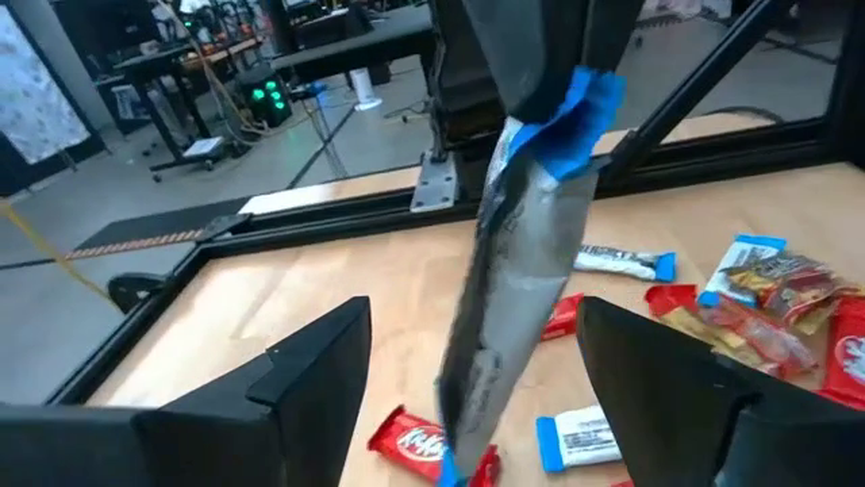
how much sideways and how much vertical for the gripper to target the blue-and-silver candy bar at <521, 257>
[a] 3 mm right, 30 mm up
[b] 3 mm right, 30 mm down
[a]
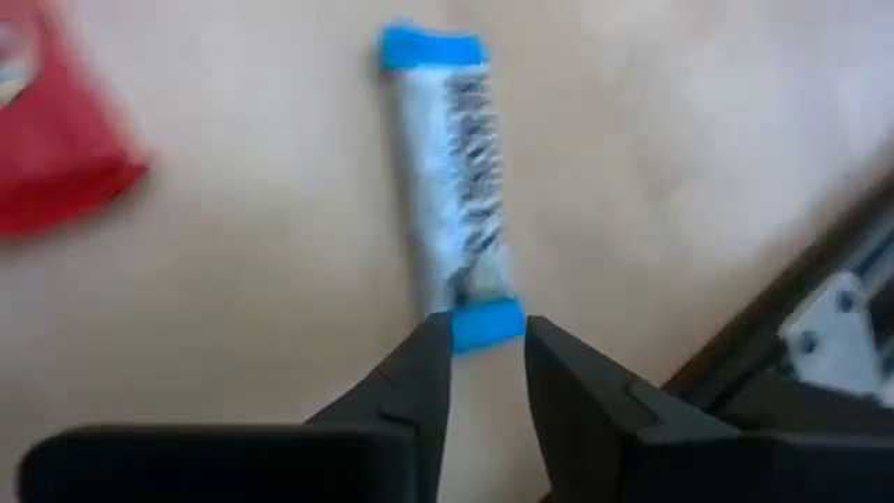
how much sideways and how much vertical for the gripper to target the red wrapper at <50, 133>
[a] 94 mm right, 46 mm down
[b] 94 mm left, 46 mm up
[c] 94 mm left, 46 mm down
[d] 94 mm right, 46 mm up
[b]
